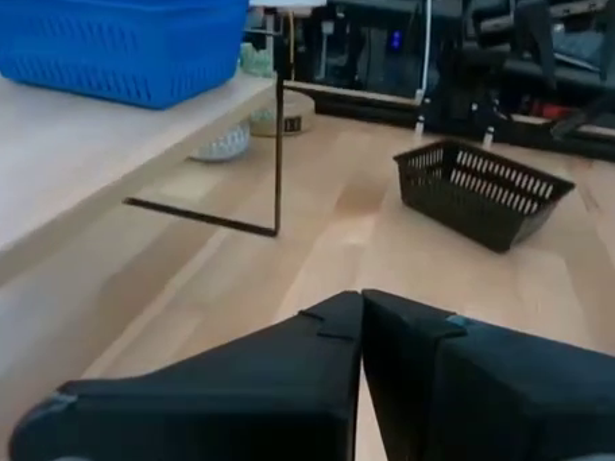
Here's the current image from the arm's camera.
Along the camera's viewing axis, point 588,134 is 78 centimeters out.
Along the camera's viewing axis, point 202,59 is 30 centimeters out.
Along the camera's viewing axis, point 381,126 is 83 centimeters out.
